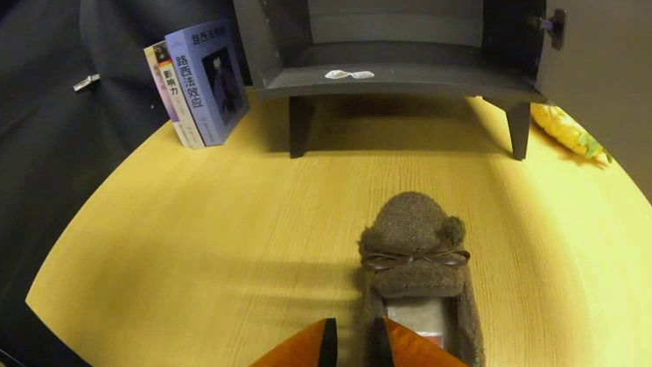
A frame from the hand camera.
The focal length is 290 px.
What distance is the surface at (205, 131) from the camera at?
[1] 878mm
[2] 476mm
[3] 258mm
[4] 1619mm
[2] 476mm
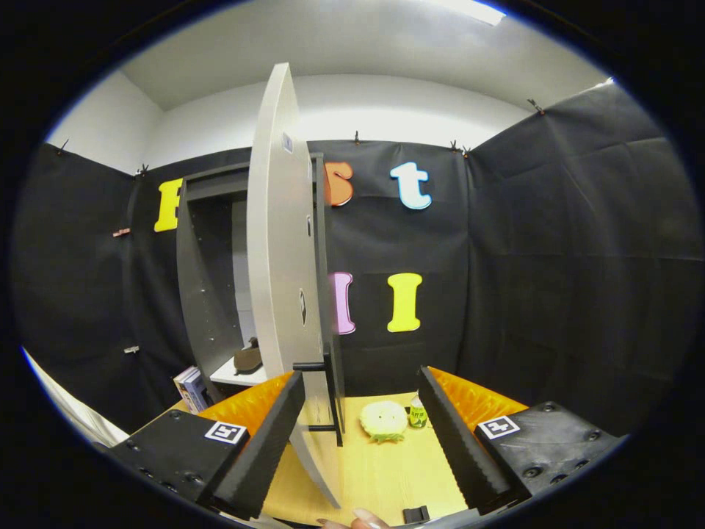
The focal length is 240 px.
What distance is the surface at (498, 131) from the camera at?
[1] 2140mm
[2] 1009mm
[2] 1009mm
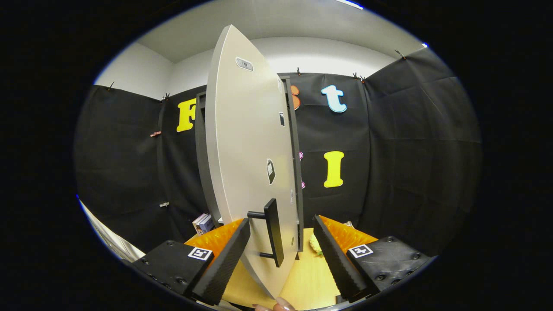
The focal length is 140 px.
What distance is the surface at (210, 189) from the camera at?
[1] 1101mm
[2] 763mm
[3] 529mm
[3] 529mm
